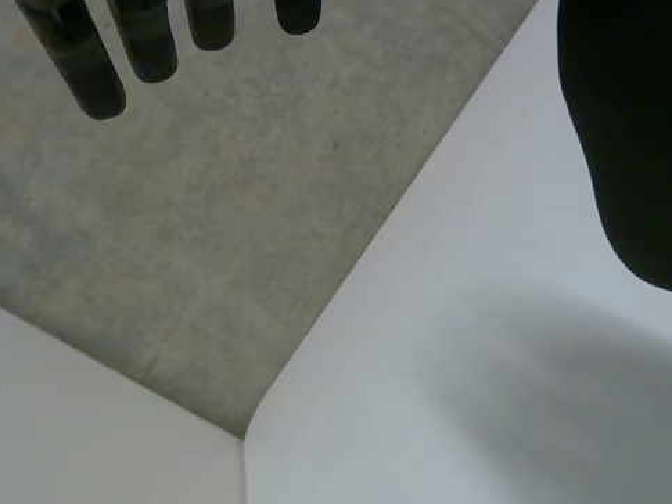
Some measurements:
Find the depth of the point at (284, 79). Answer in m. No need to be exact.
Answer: Roughly 0.60 m.
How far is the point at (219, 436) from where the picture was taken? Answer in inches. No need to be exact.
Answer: I'd estimate 25 in.
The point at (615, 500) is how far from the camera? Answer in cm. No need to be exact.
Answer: The depth is 21 cm.
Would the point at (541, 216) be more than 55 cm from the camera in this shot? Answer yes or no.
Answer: no
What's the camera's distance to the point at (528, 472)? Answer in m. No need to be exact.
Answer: Roughly 0.25 m from the viewpoint.
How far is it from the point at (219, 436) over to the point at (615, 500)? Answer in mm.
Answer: Estimated: 502 mm.
